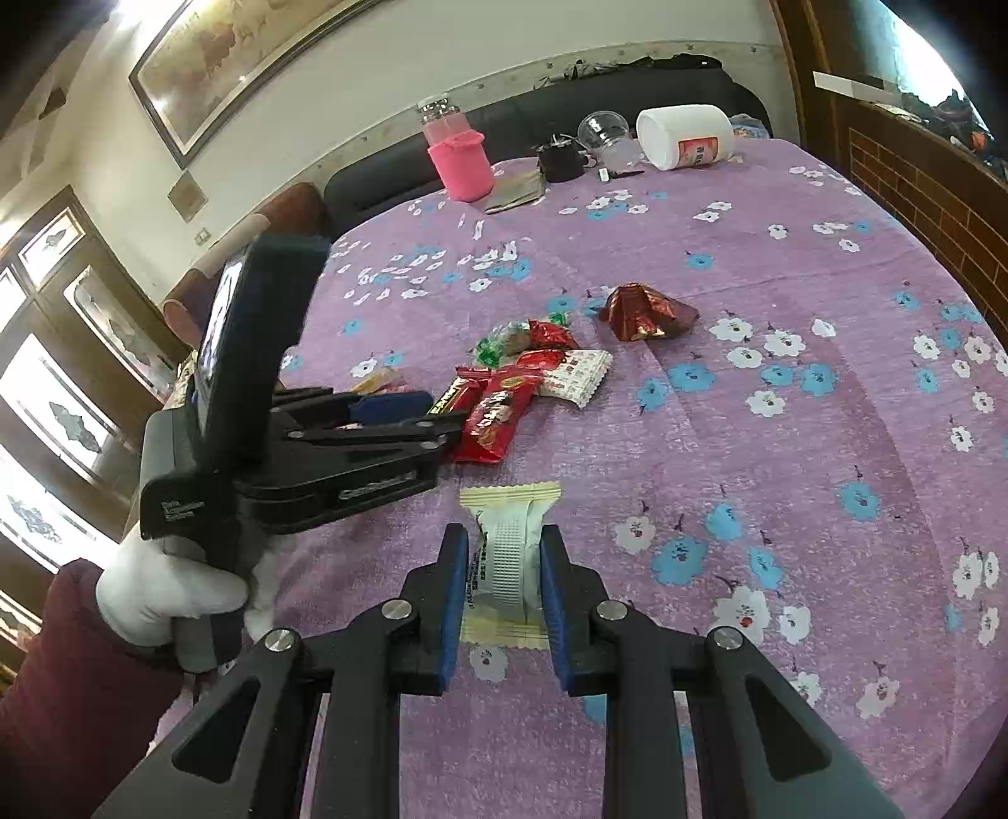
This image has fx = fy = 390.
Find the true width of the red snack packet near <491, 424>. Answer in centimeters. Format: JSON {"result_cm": 2.5}
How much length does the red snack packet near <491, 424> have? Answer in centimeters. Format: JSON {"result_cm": 6.1}
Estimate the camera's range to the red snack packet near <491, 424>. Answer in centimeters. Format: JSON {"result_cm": 20.6}
